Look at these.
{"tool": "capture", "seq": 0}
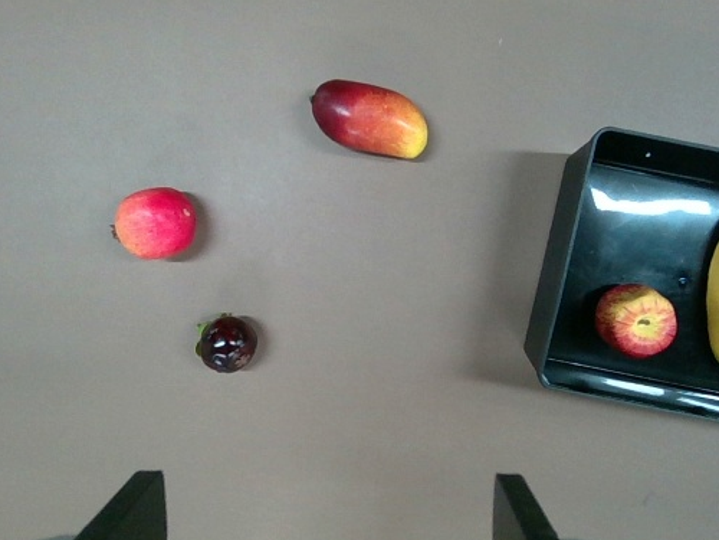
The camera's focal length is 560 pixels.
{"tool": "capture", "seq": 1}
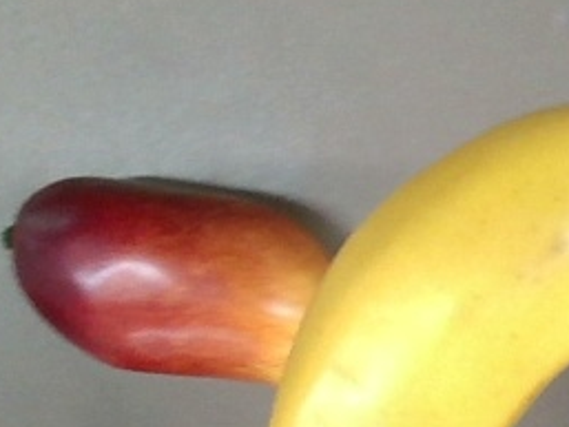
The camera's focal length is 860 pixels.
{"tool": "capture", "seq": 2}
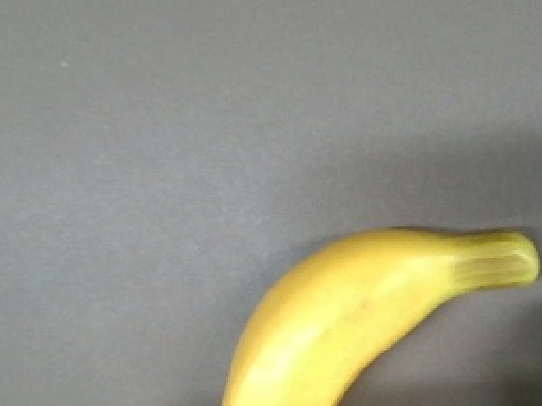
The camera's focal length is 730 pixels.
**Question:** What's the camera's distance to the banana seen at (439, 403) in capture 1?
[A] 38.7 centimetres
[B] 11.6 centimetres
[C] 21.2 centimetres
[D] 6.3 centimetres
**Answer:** B

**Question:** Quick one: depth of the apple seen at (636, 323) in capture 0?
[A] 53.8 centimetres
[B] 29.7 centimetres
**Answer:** A

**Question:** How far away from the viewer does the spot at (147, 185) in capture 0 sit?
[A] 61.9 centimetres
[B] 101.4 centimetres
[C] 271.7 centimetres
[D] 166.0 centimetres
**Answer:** A

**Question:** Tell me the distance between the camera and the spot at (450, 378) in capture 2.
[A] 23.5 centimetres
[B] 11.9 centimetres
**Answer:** A

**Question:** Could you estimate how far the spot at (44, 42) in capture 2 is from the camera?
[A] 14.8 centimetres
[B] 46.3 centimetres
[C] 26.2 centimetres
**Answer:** C

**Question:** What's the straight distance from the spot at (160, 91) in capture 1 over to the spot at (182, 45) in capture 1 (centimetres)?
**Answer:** 1.9 centimetres.

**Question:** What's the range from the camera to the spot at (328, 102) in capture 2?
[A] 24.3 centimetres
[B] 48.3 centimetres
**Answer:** A

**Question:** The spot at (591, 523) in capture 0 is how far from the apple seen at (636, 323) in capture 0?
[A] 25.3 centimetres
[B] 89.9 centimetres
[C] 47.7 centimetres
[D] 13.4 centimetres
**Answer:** A

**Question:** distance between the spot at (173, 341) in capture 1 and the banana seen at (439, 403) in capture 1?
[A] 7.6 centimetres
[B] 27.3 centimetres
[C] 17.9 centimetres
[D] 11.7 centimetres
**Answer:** C

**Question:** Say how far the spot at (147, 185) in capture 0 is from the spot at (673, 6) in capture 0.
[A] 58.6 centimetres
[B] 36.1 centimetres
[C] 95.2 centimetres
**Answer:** A

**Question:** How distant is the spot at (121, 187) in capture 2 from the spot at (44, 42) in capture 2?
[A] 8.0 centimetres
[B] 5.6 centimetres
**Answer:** B

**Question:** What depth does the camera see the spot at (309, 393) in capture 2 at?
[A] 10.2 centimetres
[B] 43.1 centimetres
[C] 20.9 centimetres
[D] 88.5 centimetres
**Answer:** C

